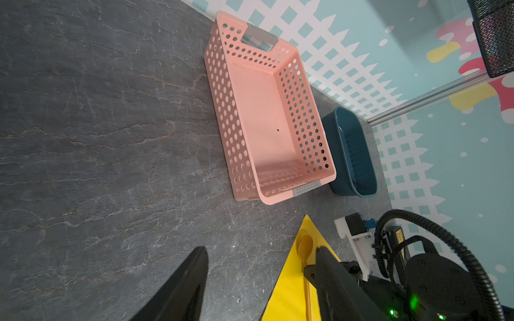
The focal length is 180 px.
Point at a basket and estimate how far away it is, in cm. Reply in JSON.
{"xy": [275, 146], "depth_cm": 40.1}
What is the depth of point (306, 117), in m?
0.41
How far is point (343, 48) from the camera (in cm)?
52.1
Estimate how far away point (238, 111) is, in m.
0.26
